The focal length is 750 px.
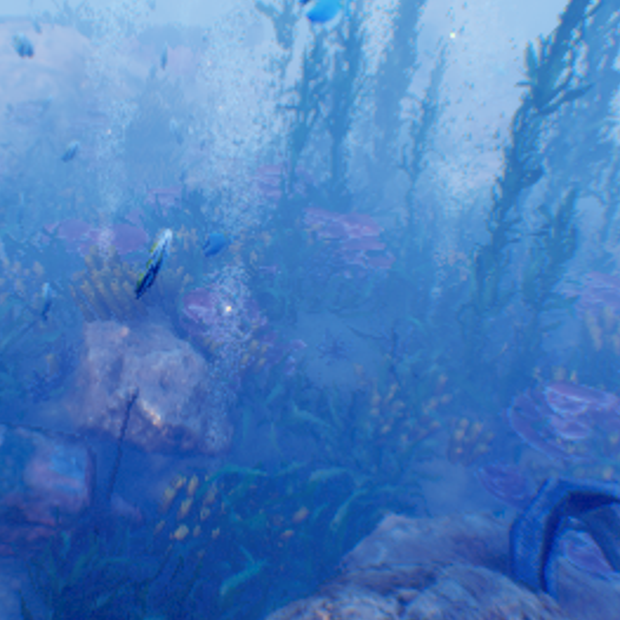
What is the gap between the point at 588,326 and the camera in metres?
13.5

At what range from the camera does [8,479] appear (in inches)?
292

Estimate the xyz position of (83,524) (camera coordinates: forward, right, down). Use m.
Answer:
(7.82, -2.44, 2.27)

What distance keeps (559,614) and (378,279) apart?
8.78m

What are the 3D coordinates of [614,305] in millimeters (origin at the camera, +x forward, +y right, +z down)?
(14318, 5062, -133)

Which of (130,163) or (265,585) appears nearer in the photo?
(265,585)

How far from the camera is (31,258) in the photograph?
44.7 ft

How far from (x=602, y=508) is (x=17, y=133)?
1718 centimetres

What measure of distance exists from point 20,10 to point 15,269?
3694cm

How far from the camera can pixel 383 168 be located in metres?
17.1

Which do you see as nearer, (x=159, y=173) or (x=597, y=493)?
(x=597, y=493)

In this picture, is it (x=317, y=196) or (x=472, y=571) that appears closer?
(x=472, y=571)

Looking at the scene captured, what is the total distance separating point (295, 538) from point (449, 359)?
474cm

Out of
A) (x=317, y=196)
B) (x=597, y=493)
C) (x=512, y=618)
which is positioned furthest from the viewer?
(x=317, y=196)

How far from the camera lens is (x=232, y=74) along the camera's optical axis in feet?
93.3

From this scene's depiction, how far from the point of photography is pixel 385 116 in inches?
660

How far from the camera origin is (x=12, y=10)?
141 feet

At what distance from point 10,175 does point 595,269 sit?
526 inches

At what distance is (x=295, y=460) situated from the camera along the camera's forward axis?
34.5 feet

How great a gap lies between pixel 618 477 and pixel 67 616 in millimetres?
7632

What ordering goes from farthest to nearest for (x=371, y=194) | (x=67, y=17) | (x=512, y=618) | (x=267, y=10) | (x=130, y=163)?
(x=67, y=17)
(x=130, y=163)
(x=371, y=194)
(x=267, y=10)
(x=512, y=618)

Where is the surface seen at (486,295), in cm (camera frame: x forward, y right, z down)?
(1199, 250, -25)

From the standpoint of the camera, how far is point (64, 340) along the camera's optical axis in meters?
10.5
